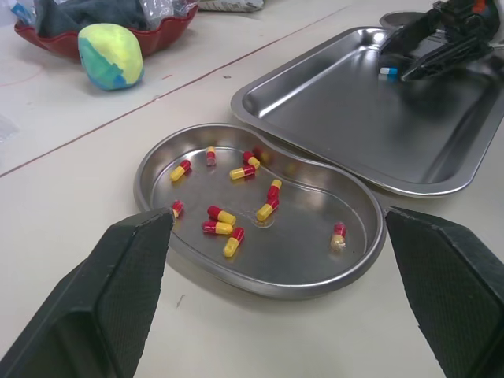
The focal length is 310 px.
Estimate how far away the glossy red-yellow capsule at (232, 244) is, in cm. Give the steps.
True size ≈ 2.1 cm
Edges: (226, 256), (241, 228)
Size in the image = √((241 − 226)² + (256 − 228)²) = 32 px
Depth = focal length × true size / size in the image = 310 × 2.1 / 32 = 20.3 cm
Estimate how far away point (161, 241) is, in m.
0.088
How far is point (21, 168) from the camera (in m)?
0.252
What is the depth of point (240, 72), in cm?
37.7
